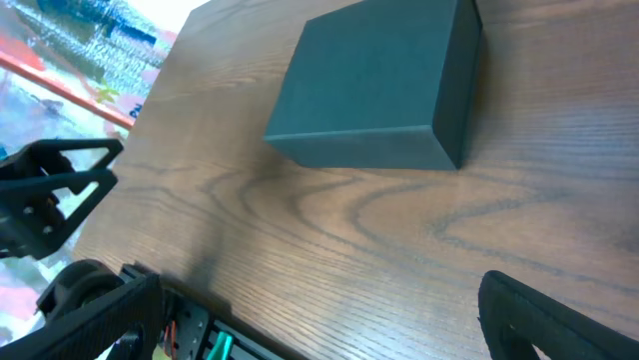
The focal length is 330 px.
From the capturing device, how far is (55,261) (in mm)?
1011

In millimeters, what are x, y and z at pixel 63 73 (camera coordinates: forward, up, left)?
(999, 327, 789)

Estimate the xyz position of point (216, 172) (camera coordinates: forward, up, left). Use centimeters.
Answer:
(57.0, 1.1, 17.6)

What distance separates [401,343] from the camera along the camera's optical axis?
0.941 ft

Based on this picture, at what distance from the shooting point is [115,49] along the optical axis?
1.080 metres

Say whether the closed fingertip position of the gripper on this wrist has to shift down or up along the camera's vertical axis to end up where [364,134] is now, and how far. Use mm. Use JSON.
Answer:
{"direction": "up", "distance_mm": 75}

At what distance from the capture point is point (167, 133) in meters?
0.759

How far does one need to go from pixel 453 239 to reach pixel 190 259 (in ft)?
1.320

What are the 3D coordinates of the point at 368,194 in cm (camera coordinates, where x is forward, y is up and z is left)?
(36.7, -1.8, -5.9)

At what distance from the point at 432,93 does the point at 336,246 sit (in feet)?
0.629

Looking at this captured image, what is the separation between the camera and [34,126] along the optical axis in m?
0.969

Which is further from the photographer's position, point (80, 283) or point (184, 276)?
point (184, 276)

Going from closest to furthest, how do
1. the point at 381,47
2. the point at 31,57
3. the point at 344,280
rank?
the point at 381,47, the point at 344,280, the point at 31,57

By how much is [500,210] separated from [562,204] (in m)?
0.044

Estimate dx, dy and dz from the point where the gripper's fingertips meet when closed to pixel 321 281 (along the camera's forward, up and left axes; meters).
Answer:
(0.265, -0.079, -0.006)

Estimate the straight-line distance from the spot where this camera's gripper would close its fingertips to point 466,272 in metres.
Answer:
0.230

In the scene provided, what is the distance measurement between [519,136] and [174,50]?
3.193 feet

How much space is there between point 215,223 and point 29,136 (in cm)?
85.5

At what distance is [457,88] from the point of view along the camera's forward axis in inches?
11.72

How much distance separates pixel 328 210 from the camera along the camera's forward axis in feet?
1.285

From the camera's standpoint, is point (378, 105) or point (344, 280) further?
point (344, 280)

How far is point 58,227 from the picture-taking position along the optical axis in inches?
10.53

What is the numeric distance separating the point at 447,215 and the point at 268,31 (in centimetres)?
53.5

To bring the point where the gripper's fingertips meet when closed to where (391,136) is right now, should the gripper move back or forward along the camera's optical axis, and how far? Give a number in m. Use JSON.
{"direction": "forward", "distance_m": 0.186}

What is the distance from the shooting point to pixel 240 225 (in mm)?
476

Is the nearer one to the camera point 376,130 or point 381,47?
point 376,130

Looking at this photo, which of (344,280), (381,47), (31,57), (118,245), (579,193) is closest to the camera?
(579,193)
